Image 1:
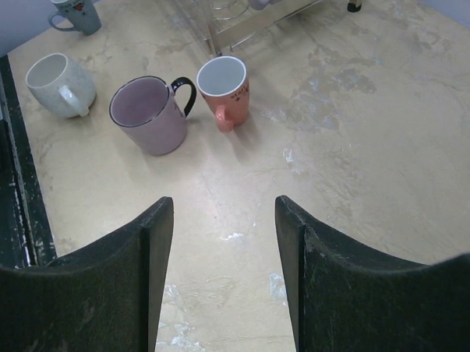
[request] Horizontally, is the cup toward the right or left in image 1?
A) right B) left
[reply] B) left
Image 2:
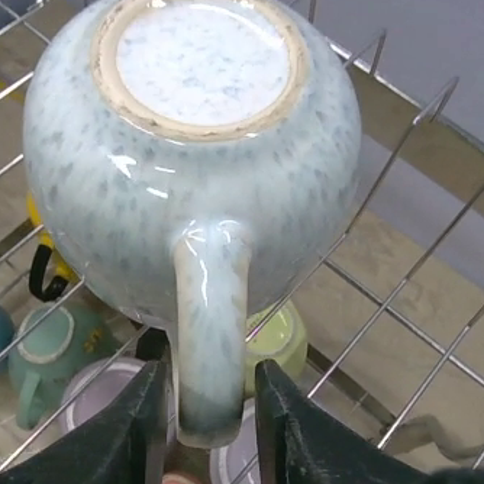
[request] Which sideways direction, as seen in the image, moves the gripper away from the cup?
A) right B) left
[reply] A) right
